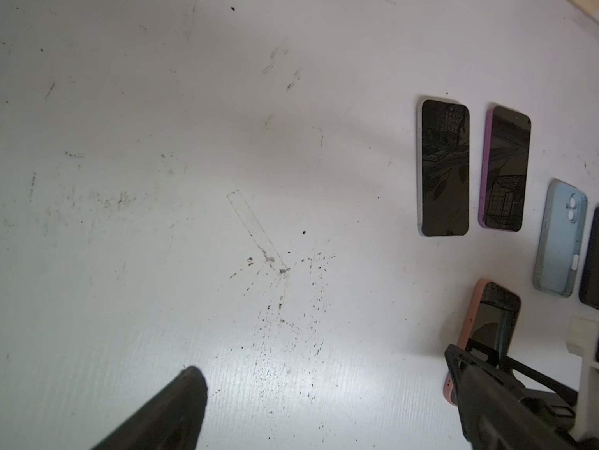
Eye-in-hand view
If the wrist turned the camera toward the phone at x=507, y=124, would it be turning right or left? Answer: right
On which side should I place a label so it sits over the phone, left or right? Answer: right
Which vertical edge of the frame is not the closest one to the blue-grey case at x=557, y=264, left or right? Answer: left
